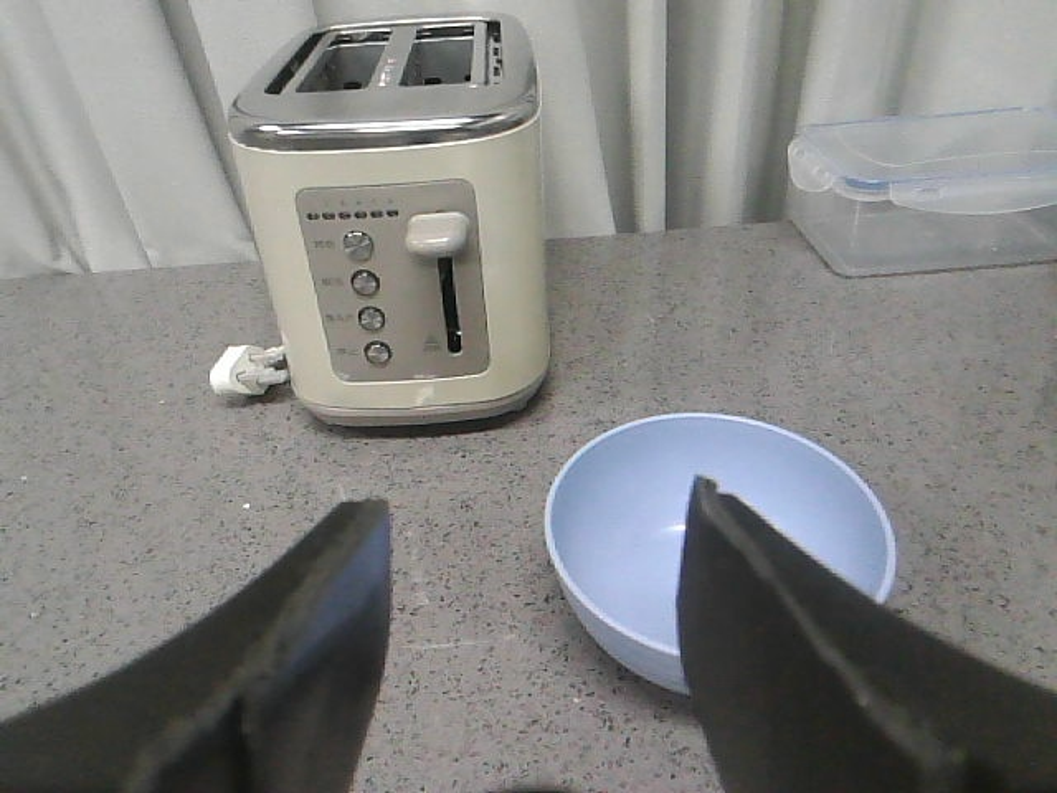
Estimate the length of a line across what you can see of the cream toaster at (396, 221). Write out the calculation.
True size ≈ 14.0 cm
Edges: (253, 228), (540, 214)
Size in the image = √((540 - 253)² + (228 - 214)²) = 287 px
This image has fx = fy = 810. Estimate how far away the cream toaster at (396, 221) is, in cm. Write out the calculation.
Depth = focal length × true size / size in the image = 810 × 14.0 / 287 = 39.5 cm
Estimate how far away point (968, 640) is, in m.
0.335
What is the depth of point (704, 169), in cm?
67.7
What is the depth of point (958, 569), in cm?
36.6
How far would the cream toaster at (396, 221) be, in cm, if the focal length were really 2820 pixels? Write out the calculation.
Depth = focal length × true size / size in the image = 2820 × 14.0 / 287 = 137.6 cm
